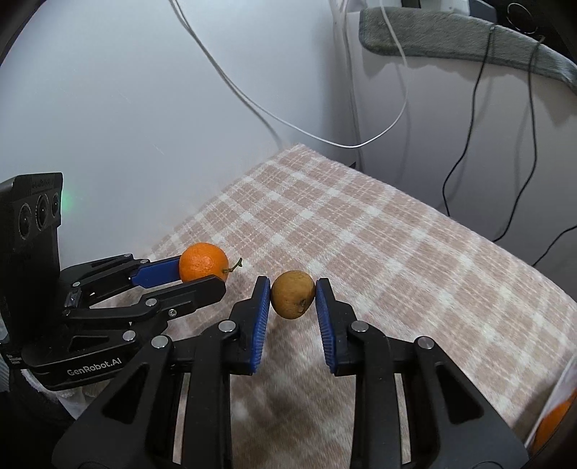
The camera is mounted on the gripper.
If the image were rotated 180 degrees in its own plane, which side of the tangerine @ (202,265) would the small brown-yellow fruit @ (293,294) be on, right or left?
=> Left
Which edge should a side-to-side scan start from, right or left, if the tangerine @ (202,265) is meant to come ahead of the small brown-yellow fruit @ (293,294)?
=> Left
